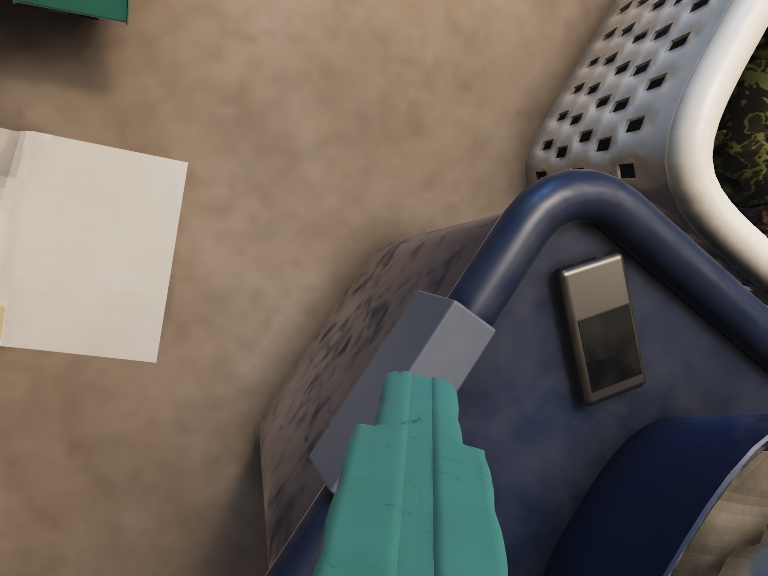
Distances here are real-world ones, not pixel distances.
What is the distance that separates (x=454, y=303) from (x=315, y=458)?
13.2 cm

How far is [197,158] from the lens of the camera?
0.724 meters

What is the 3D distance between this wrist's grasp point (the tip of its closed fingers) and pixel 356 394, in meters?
0.231

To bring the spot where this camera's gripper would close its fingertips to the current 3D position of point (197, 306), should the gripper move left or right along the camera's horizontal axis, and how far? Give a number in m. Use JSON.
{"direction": "left", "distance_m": 0.211}

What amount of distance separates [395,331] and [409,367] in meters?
0.053

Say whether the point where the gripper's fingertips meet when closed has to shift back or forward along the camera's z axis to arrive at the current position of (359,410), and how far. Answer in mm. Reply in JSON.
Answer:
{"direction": "forward", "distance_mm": 208}

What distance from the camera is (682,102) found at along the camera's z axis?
1.619ft

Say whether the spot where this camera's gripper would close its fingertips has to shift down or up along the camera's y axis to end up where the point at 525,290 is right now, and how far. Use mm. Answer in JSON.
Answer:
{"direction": "up", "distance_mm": 36}

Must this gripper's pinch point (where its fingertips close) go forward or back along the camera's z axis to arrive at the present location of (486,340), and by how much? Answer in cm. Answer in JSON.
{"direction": "forward", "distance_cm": 19.8}

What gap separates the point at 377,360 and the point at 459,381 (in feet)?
0.201

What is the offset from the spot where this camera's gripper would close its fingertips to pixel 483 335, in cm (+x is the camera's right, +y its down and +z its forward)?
(5.0, -0.9, 19.7)

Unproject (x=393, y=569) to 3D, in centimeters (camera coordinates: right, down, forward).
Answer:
(0.1, 4.4, 10.6)

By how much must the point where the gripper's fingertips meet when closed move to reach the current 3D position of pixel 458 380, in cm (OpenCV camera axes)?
(3.5, 1.7, 19.4)

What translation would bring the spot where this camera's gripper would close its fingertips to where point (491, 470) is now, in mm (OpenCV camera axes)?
(61, 82, 241)

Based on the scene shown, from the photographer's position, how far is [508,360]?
442 millimetres

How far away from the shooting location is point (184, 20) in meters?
0.707

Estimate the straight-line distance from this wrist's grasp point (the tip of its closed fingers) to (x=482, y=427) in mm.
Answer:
248

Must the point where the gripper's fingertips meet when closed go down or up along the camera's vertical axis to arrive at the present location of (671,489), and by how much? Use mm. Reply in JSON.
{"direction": "down", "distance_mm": 78}

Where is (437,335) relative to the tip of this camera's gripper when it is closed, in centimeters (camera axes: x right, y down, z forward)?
(2.2, -1.0, 18.8)

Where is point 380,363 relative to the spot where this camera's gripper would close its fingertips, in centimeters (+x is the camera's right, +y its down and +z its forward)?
(-1.1, 1.0, 22.5)
